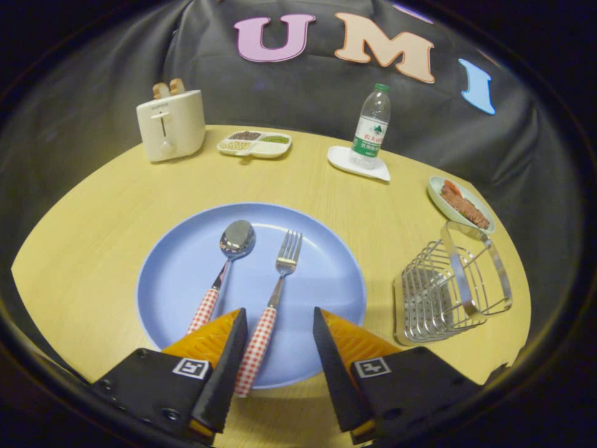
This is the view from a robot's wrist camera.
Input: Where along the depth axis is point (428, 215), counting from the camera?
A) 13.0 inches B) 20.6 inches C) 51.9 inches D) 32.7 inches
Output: A
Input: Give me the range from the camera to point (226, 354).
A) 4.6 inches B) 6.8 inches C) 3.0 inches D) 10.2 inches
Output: C
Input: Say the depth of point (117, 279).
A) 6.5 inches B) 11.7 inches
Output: A
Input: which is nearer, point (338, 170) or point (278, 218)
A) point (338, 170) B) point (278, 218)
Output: B
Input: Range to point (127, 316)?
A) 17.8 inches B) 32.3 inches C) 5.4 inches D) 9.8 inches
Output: C
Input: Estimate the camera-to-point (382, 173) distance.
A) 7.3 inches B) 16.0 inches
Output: B
